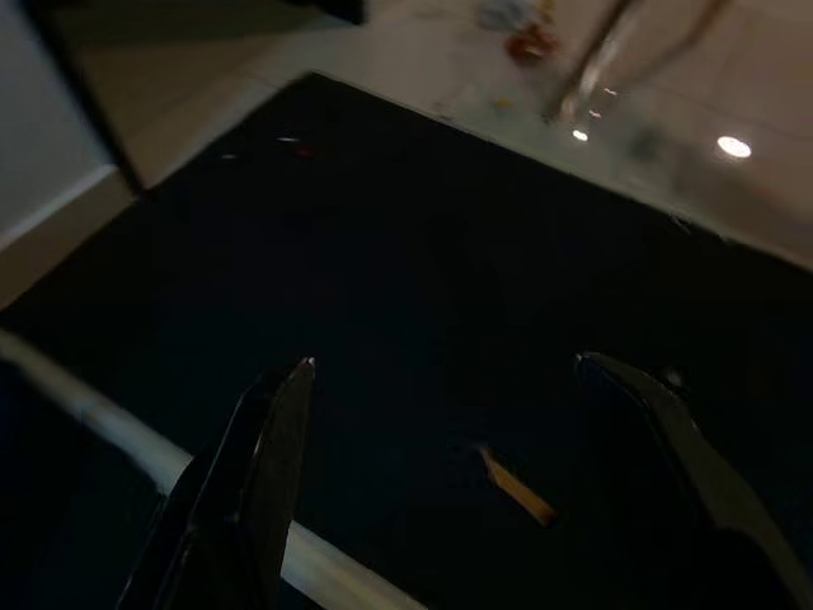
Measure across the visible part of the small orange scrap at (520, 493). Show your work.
Physical span ≈ 12.4 cm
Edges: (483, 460), (550, 520)
Span in the image = √((550 - 483)² + (520 - 460)²) = 90 px
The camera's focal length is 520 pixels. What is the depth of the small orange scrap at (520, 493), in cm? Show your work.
Distance from the camera = focal length · physical span / span in the image = 520 · 12.4 / 90 = 71.6 cm
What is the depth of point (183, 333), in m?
0.869
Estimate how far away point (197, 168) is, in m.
1.083
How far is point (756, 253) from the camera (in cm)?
104.1
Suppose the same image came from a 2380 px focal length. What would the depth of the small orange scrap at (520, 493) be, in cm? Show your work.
Distance from the camera = focal length · physical span / span in the image = 2380 · 12.4 / 90 = 327.9 cm
